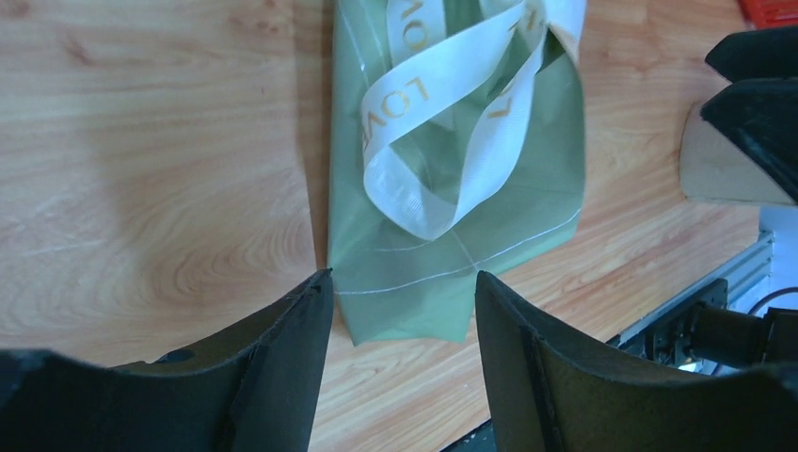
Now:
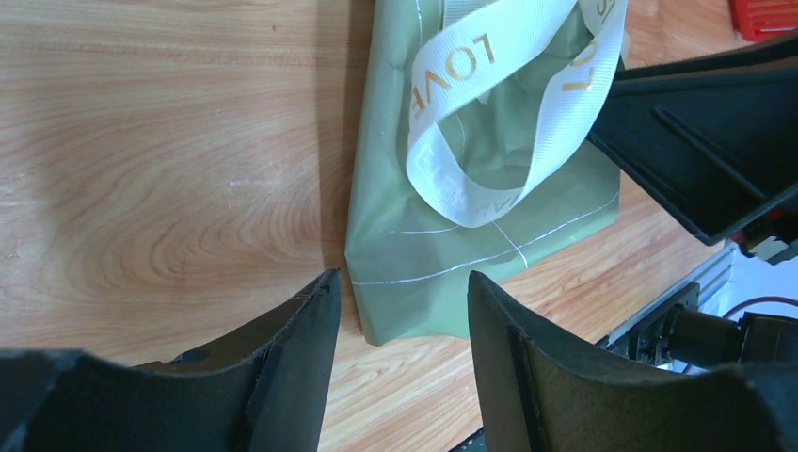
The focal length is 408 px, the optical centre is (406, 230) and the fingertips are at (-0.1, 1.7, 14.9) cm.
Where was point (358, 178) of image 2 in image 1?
[332, 205]
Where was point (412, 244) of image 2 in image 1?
[385, 259]
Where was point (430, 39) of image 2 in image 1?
[370, 87]
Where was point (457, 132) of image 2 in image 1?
[416, 158]
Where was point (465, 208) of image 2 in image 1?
[426, 223]
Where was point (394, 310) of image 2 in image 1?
[369, 315]
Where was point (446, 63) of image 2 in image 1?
[382, 105]
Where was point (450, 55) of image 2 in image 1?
[385, 98]
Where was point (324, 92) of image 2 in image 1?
[306, 137]
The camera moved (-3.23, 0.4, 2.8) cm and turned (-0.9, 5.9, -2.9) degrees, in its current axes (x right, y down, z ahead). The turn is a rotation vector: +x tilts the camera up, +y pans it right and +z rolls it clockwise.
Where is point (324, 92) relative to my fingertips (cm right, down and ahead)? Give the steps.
Same point in image 1: (306, 137)
Lens distortion: small
Corrected for the turn = (306, 137) rotated by (0.9, -5.9, 2.9) degrees = (265, 121)
Shift in x = 265 - 324 = -59 px
Pixels from centre = 265 - 406 = -141 px
Depth = (focal length * move right - pixels from centre * move ahead) / shift = (408 * (-3.23) - (-141) * 2.8) / (-59) = (-1317.84 - (-394.8)) / (-59) = -923.04 / (-59) = 15.6 cm
Right of the camera = (x - centre x) * depth / focal length = (324 - 406) * 15.6 / 408 = -3.1 cm
Down from the camera = (y - centre y) * depth / focal length = (92 - 230) * 15.6 / 408 = -5.3 cm
Offset = (right, down, depth) - fingertips = (-3.1, -5.3, 15.6) - (-0.1, 1.7, 14.9) = (-3.0, -7.0, 0.7) cm
Is that point where the fingertips would close? no
